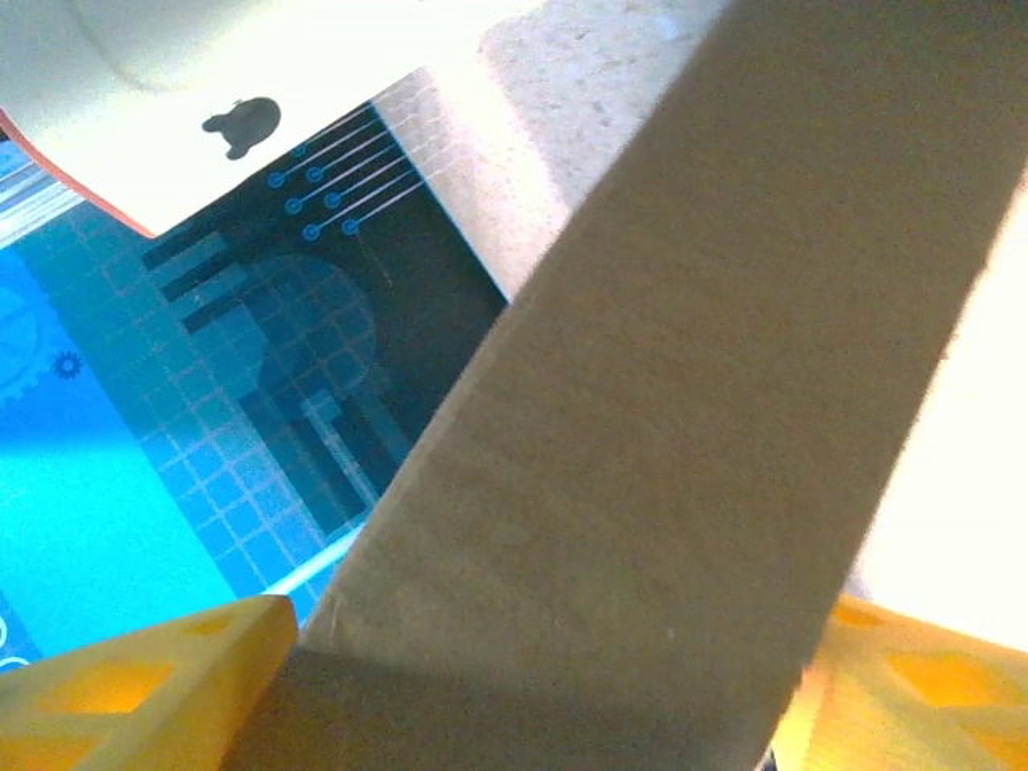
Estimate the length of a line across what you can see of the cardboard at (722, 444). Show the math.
Real size ≈ 5.4 cm
Opposite edges: (506, 312), (865, 531)
Apparent size = sqrt((865 - 506)^2 + (531 - 312)^2) = 421 px
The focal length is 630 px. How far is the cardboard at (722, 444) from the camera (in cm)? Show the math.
Depth = focal length * real size / apparent size = 630 * 5.4 / 421 = 8.1 cm
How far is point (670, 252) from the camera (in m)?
0.09
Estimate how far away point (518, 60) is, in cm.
28.0
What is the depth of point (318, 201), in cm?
70.1
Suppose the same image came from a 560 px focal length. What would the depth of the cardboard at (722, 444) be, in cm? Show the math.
Depth = focal length * real size / apparent size = 560 * 5.4 / 421 = 7.2 cm
